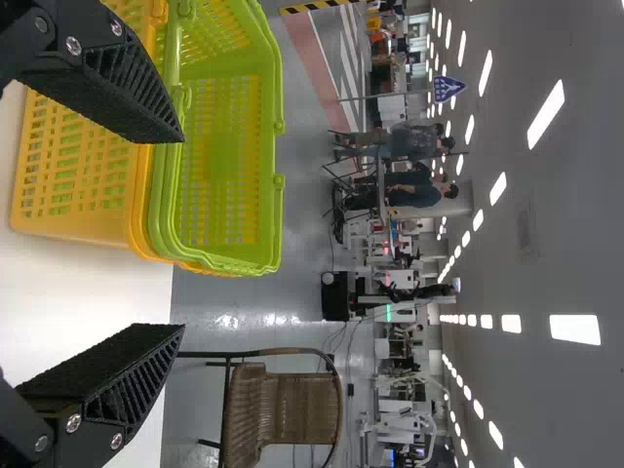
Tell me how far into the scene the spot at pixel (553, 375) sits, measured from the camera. roughly 14.5 feet
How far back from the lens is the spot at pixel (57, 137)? roughly 1.2 feet
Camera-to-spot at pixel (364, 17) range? roughly 25.1 feet
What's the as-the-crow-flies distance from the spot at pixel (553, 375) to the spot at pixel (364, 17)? roughly 23.1 feet
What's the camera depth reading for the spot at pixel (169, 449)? roughly 5.6 feet
